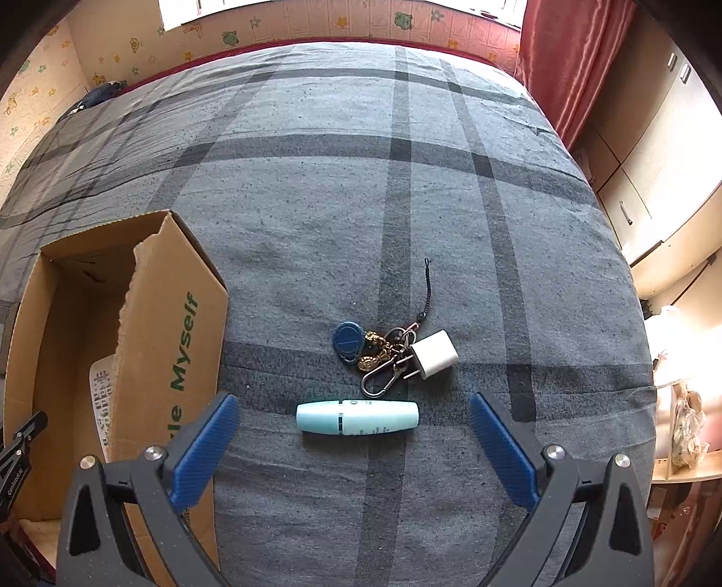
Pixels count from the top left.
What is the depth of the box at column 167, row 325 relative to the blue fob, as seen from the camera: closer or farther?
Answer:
closer
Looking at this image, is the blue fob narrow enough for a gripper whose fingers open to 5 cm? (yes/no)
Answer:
Yes.
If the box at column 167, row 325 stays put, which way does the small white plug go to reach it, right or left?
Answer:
left
